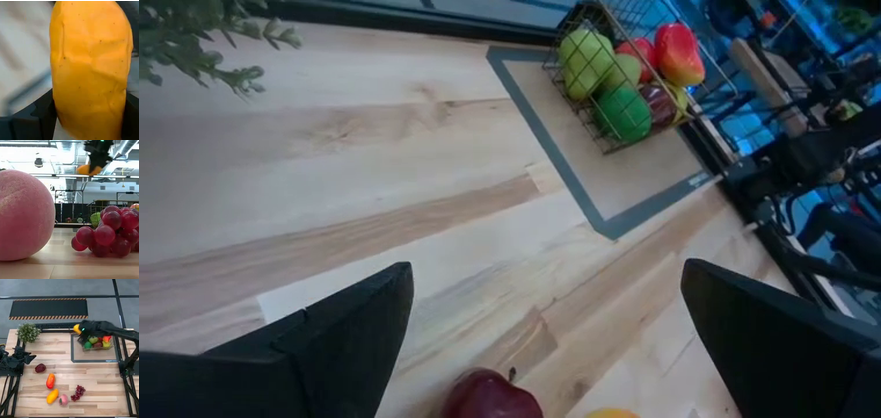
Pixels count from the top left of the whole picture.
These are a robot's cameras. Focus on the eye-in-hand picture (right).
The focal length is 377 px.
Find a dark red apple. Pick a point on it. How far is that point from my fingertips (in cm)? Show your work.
Where the fingertips would meet: at (548, 278), depth: about 11.0 cm
Dark red apple: at (492, 394), depth: about 21.5 cm
Forward = object depth - fingertip depth = 21.5 - 11.0 = 10.5 cm
Right of the fingertips: about -2.2 cm
Down from the fingertips: about 8.5 cm
Total distance = sqrt(forward^2 + right^2 + down^2) = sqrt(10.5^2 + (-2.2)^2 + 8.5^2) = 13.7 cm
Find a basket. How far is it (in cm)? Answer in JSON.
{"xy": [626, 80], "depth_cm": 46.8}
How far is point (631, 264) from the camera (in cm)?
44.4
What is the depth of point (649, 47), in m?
0.608
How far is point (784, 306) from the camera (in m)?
0.074
